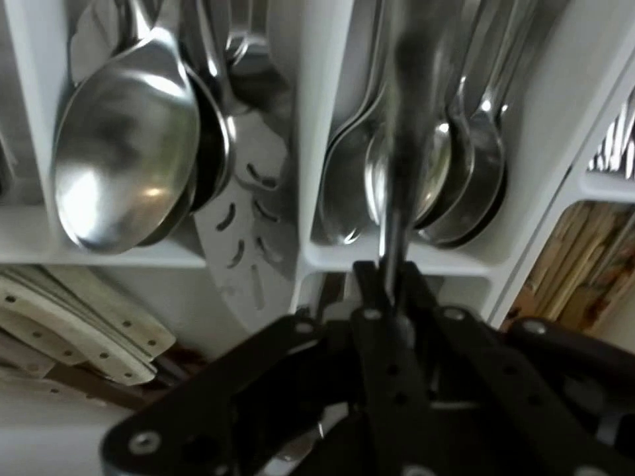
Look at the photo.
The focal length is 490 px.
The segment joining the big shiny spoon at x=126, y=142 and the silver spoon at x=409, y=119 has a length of 11.8 centimeters.
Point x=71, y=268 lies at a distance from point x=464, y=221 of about 21.9 centimeters.
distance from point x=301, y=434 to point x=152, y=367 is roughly 23.6 centimeters
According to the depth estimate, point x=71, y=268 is 27.1 centimeters from the camera.
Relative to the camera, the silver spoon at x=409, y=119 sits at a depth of 14.6 centimeters.
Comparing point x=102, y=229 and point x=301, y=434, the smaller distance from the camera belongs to point x=301, y=434.
